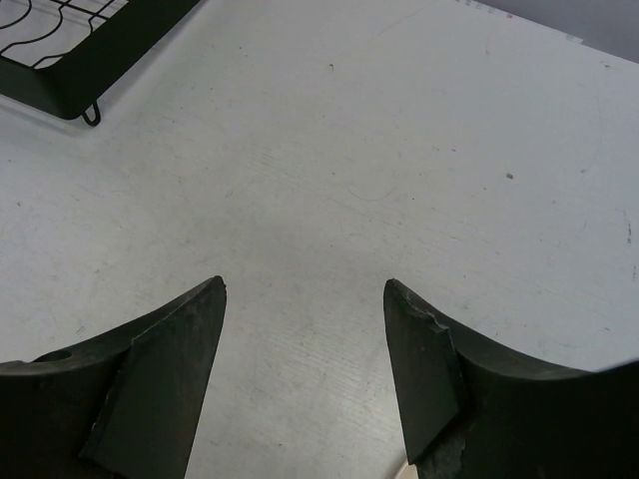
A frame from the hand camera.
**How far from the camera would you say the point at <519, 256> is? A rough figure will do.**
32 centimetres

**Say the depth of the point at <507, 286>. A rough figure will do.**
31 centimetres

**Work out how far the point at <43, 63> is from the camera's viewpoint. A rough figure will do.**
40 centimetres

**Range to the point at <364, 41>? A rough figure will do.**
42 centimetres

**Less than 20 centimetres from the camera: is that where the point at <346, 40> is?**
no

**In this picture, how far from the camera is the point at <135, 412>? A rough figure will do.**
8 centimetres

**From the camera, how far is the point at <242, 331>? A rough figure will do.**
29 centimetres

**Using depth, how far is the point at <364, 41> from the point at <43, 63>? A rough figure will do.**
34 centimetres

